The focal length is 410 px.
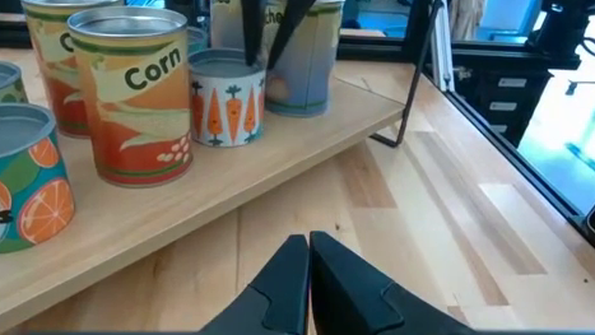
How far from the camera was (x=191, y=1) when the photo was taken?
591 mm

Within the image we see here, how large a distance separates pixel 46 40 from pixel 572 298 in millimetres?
393

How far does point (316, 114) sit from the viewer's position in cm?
37.6

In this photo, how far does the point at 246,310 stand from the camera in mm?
64

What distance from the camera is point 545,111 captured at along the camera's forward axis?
2572 millimetres

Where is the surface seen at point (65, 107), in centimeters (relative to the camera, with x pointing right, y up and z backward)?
(-17.1, 4.4, -29.2)

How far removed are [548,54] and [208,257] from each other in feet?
2.145

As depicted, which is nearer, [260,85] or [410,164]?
[260,85]

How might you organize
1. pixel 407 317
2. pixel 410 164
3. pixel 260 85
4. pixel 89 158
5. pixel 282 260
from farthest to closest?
pixel 410 164 → pixel 260 85 → pixel 89 158 → pixel 282 260 → pixel 407 317

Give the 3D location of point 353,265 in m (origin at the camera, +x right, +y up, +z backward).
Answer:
(0.011, -0.020, -0.085)

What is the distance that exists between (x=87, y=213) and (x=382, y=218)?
21.7cm

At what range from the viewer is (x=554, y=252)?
12.69 inches

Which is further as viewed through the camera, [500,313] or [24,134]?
[500,313]

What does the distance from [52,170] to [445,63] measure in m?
0.525

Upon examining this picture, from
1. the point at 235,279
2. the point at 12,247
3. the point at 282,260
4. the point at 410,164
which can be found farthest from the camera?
the point at 410,164

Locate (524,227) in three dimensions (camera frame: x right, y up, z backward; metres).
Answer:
(0.182, -0.049, -0.344)

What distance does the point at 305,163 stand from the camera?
12.49 inches

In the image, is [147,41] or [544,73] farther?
[544,73]

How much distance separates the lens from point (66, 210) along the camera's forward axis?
22.5 centimetres

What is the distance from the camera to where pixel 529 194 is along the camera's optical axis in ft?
1.265

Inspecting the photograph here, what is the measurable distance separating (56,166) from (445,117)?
0.426 metres

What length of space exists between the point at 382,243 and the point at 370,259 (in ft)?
0.066

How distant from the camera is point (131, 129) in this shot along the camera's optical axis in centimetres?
24.0
